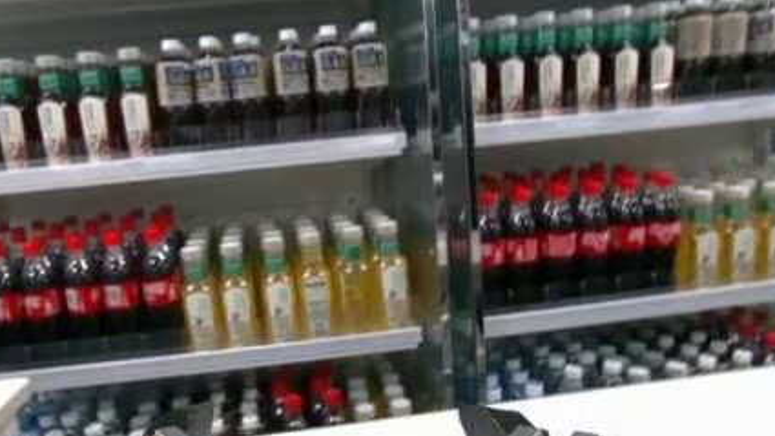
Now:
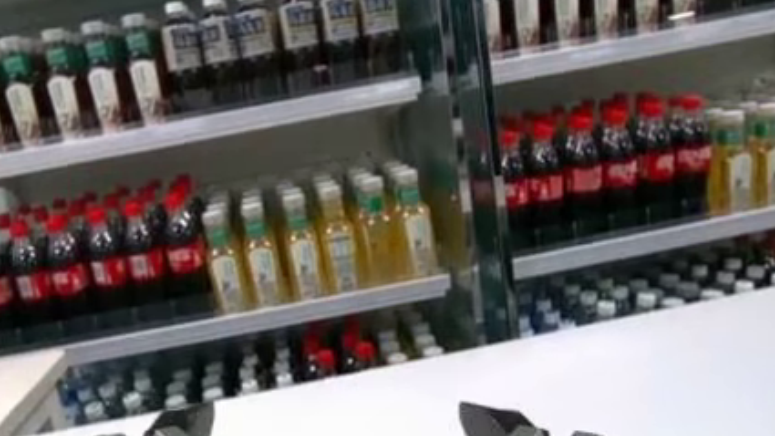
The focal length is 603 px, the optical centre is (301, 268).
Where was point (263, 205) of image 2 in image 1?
[242, 244]
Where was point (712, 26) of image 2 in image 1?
[686, 109]
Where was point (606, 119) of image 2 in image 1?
[583, 187]
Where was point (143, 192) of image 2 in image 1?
[124, 221]
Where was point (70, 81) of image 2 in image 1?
[60, 107]
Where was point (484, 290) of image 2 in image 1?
[454, 345]
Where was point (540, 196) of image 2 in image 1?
[515, 257]
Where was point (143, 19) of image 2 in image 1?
[138, 53]
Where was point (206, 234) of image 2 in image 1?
[184, 269]
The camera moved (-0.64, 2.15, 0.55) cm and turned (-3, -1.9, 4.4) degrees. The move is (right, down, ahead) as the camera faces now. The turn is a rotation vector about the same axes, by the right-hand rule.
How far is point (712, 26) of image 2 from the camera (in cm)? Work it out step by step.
In image 1: (686, 109)
Lens distortion: small
Without the rotation = (686, 109) rotated by (3, 1.9, -4.4) degrees = (706, 40)
Shift in y = 40 - 26 = 14 px
Pixels from centre = 40 - 268 = -228 px
Depth = (focal length · move down - pixels from centre · move ahead) / shift = (603 · 2.15 - (-228) · 0.55) / 14 = (1296.45 - (-125.4)) / 14 = 1421.85 / 14 = 101.6 cm
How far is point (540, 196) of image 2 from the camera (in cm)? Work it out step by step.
In image 1: (515, 257)
Lens distortion: small
Without the rotation = (515, 257) rotated by (3, 1.9, -4.4) degrees = (536, 208)
Shift in y = 208 - 196 = 12 px
Pixels from centre = 208 - 268 = -60 px
Depth = (focal length · move down - pixels from centre · move ahead) / shift = (603 · 2.15 - (-60) · 0.55) / 12 = (1296.45 - (-33)) / 12 = 1329.45 / 12 = 110.8 cm
